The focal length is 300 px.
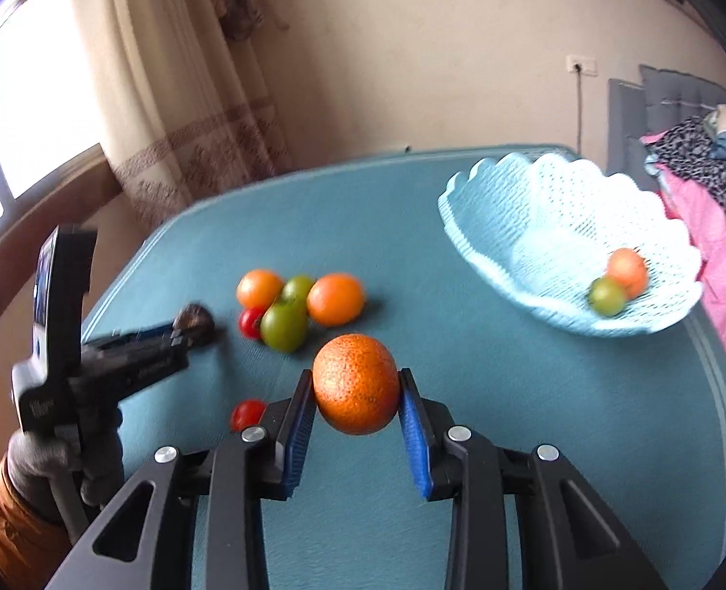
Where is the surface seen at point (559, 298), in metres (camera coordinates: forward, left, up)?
(0.184, -0.143, -0.002)

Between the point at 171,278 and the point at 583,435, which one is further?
the point at 171,278

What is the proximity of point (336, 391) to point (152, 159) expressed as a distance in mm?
757

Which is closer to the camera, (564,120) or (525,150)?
(525,150)

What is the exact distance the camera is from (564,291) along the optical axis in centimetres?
18.7

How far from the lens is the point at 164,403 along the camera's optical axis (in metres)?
0.199

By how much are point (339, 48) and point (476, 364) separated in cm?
142.8

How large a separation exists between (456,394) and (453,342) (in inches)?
1.53

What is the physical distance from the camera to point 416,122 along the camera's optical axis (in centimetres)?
121.8

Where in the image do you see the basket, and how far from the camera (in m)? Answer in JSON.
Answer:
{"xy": [500, 234], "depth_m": 0.240}

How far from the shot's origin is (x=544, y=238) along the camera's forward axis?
0.235m

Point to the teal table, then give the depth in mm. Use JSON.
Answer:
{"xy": [529, 418], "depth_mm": 139}

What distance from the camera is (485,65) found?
0.963 metres

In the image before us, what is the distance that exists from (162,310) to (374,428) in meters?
0.308

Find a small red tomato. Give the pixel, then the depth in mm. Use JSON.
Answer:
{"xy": [248, 414], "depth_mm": 160}

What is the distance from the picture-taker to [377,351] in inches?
4.32

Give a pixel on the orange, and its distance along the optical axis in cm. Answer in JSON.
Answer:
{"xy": [355, 384], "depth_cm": 10.0}

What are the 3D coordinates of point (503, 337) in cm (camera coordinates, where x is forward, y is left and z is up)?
(18.4, -9.4, -2.8)

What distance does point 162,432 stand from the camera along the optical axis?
178mm

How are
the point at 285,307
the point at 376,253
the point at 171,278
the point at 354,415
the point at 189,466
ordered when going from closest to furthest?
the point at 189,466, the point at 354,415, the point at 285,307, the point at 376,253, the point at 171,278

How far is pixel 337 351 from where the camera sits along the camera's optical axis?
4.31 inches
